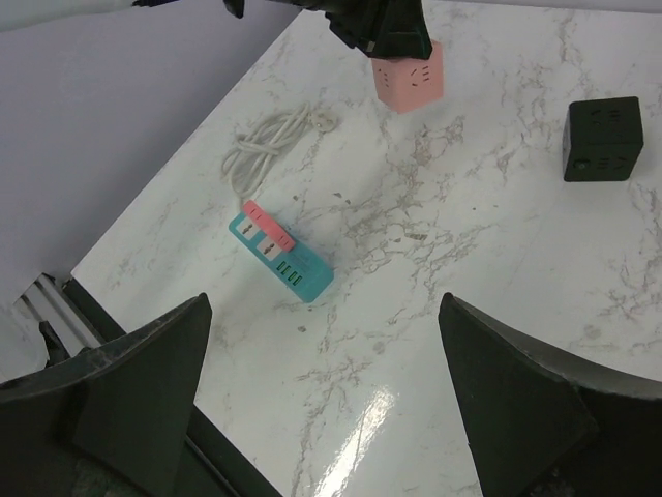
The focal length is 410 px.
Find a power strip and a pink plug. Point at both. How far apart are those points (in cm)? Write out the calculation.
Power strip: at (279, 252), depth ≈ 48.4 cm
Pink plug: at (409, 81), depth ≈ 43.3 cm
Difference in the image plane ≈ 23.4 cm
Depth difference = 48.4 − 43.3 = 5.1 cm
Distance = √(difference in the image plane² + depth difference²) = √(23.4² + 5.1²) = 23.9 cm
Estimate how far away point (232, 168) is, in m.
0.594
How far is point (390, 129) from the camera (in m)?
0.559
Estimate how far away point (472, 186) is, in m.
0.471
